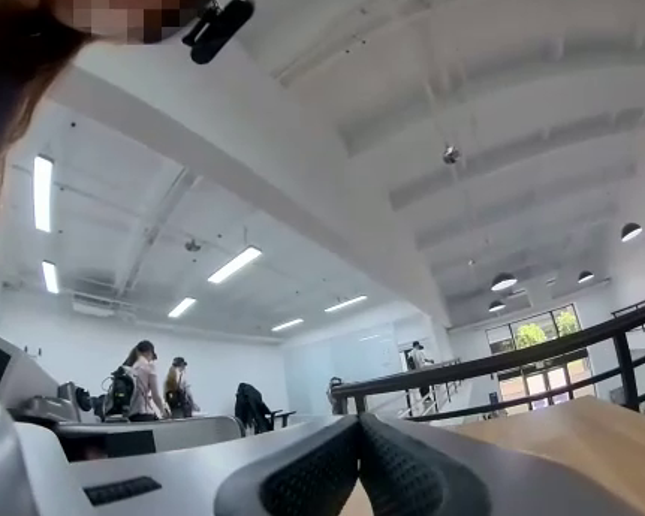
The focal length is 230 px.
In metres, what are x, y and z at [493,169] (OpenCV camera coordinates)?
(2.623, -1.538, 2.987)

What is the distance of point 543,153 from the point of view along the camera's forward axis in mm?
2517

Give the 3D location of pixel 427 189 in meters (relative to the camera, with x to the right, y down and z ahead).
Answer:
(1.718, -1.217, 3.577)

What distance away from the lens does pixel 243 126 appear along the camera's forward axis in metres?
1.366

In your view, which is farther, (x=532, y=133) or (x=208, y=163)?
(x=532, y=133)

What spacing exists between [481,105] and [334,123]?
1.891 metres

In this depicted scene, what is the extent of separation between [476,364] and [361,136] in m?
2.857

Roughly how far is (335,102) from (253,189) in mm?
1772

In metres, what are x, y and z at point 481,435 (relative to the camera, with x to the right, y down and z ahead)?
(0.576, 0.642, 0.542)

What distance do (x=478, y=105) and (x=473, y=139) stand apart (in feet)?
1.864

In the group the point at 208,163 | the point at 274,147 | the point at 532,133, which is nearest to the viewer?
the point at 208,163

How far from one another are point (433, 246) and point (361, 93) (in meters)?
3.507

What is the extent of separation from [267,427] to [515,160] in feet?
17.311

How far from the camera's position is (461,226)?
4.403m

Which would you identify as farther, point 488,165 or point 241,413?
point 488,165

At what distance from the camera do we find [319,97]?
235.6 cm

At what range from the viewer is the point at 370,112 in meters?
2.543

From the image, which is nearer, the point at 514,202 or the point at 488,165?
the point at 488,165

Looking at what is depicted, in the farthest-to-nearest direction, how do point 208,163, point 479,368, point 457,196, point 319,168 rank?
point 457,196 > point 319,168 > point 208,163 > point 479,368

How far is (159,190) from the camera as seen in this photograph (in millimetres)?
2860

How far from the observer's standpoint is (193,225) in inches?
145.01

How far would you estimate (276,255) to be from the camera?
15.800 feet

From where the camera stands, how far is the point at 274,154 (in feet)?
5.023
